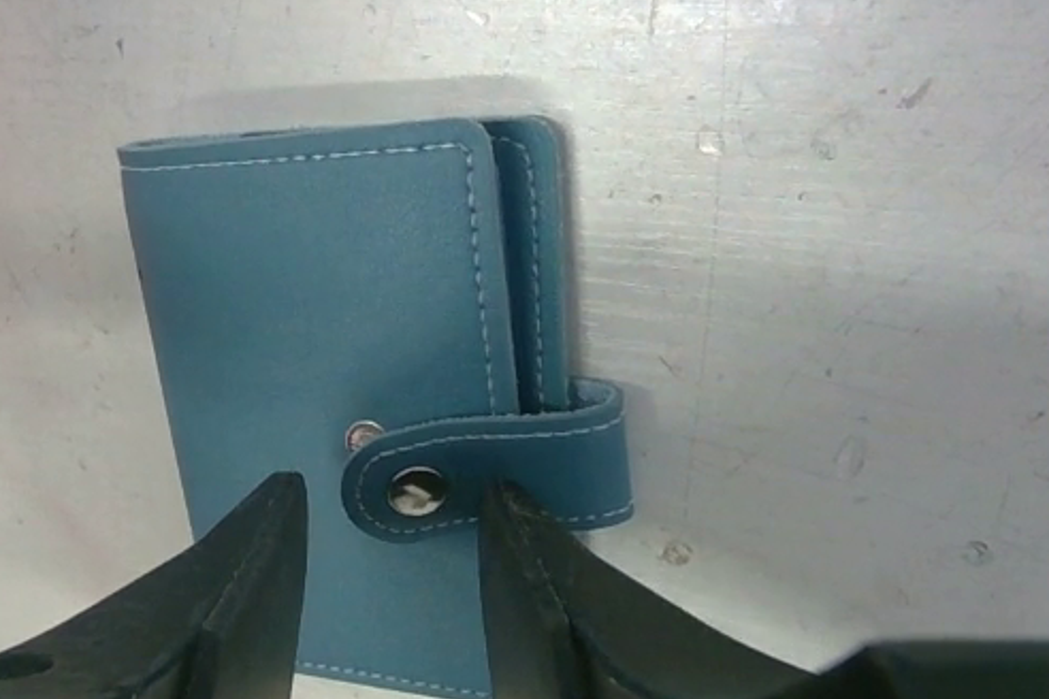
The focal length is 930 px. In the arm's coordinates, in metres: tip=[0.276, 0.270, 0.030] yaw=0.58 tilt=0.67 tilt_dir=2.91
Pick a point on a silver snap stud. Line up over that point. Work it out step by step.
Silver snap stud: at (418, 484)
Spot straight below the gripper: (401, 484)
Gap right in the picture ≈ 0.003 m
Gap up in the picture ≈ 0.001 m
Picture right, in the arm's axes = (cos(yaw), sin(yaw)) = (cos(0.58), sin(0.58)) = (0.836, 0.548)
Picture up, in the arm's axes = (-sin(yaw), cos(yaw)) = (-0.548, 0.836)
Move = gap right · picture right + gap up · picture up = 0.003 · (0.836, 0.548) + 0.001 · (-0.548, 0.836) = (0.002, 0.002) m
Target = tip + move = (0.276, 0.270) + (0.002, 0.002) = (0.278, 0.272) m
Distance to move = √(0.002² + 0.002²) = 0.003 m
Already lined up (within 0.02 m)? 0.003 < 0.02, so yes
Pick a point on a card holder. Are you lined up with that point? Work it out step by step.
Card holder: at (350, 250)
Spot straight below the gripper: (401, 484)
Gap right in the picture ≈ -0.012 m
Gap up in the picture ≈ 0.037 m
Picture right, in the arm's axes = (cos(yaw), sin(yaw)) = (cos(0.58), sin(0.58)) = (0.836, 0.548)
Picture up, in the arm's axes = (-sin(yaw), cos(yaw)) = (-0.548, 0.836)
Move = gap right · picture right + gap up · picture up = -0.012 · (0.836, 0.548) + 0.037 · (-0.548, 0.836) = (-0.030, 0.024) m
Target = tip + move = (0.276, 0.270) + (-0.030, 0.024) = (0.246, 0.294) m
Distance to move = √((-0.030)² + 0.024²) = 0.038 m
Lined up (within 0.02 m)? 0.038 ≥ 0.02, so no
